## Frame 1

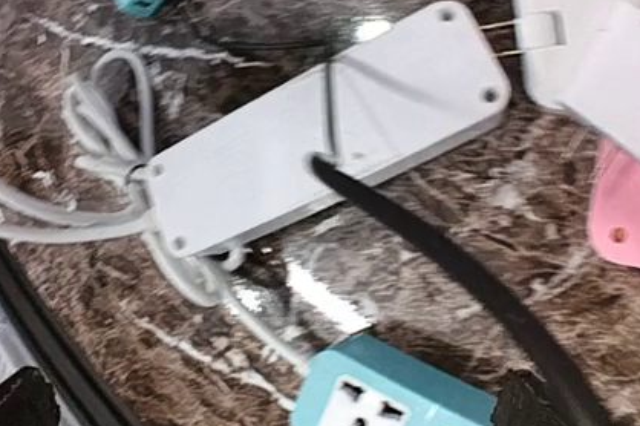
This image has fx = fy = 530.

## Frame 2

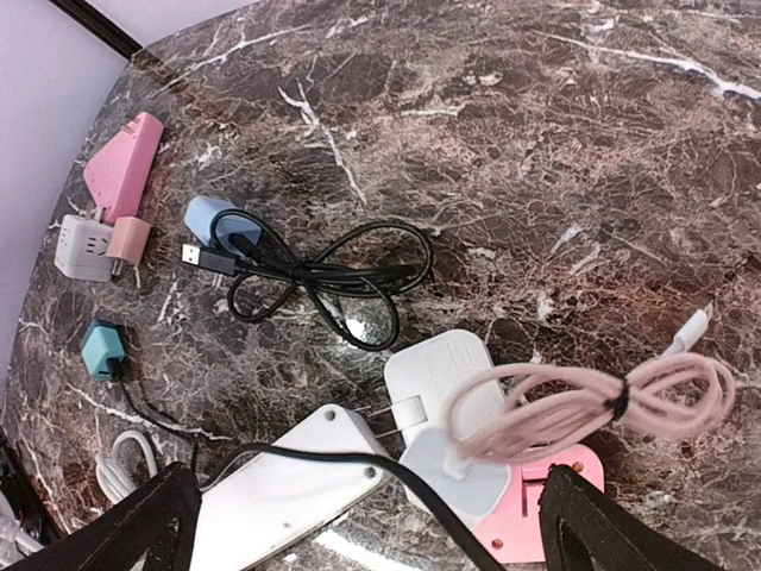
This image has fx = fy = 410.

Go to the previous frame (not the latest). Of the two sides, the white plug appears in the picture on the right.
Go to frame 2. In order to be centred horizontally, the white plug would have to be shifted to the right.
